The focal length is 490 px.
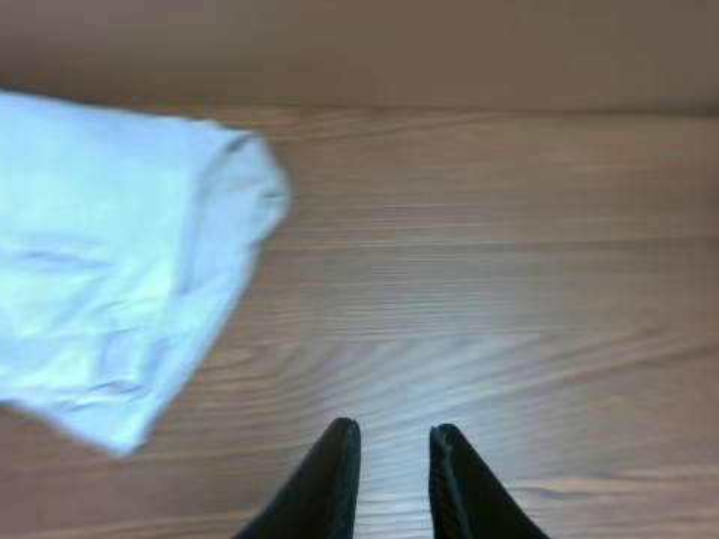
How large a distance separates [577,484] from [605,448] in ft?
0.133

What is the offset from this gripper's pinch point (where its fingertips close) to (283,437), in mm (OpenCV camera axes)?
(-65, 98, 290)

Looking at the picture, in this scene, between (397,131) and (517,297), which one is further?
(397,131)

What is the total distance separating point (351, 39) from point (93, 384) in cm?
34.5

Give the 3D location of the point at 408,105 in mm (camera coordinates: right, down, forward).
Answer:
(52, -174, 514)

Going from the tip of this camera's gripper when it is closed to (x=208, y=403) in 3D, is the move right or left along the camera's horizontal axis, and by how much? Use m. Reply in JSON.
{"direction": "left", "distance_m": 0.124}

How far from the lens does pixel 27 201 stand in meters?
0.393

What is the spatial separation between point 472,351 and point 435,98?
0.873 feet

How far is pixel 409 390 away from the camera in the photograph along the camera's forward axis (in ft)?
1.326

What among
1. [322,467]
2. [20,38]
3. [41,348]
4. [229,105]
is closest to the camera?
[322,467]

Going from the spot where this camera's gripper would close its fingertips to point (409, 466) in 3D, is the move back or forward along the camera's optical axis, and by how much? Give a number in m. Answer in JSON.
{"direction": "forward", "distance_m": 0.286}

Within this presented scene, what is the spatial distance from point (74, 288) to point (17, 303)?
4.5cm

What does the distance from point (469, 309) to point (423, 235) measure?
8.3 centimetres

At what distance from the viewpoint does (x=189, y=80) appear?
468 millimetres

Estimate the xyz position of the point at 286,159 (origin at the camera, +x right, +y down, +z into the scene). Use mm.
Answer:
(-70, -108, 486)

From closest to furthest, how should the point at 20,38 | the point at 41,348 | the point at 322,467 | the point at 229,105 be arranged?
the point at 322,467, the point at 41,348, the point at 20,38, the point at 229,105

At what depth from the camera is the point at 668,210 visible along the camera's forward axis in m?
0.492

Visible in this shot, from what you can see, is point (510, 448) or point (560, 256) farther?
point (560, 256)

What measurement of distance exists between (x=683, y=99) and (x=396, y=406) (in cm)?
47.5

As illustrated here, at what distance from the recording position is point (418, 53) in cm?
44.6

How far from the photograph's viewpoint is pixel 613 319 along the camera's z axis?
43.9 centimetres

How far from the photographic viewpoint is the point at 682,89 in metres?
0.509

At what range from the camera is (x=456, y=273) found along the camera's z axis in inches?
17.66

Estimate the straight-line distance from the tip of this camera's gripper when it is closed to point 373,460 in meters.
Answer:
0.309

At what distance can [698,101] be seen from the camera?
529 mm

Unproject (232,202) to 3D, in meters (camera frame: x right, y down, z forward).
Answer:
(-0.107, -0.057, 0.424)

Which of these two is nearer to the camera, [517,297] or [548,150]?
[517,297]
